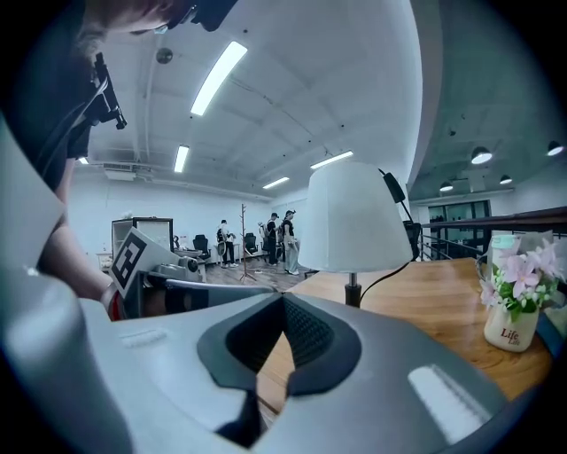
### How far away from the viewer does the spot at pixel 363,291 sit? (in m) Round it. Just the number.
0.5

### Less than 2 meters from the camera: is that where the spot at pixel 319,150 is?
nope

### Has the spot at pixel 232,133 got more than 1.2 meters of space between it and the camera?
yep

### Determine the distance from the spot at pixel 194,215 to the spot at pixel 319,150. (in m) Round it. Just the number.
4.8

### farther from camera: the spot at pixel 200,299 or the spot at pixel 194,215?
spot at pixel 194,215

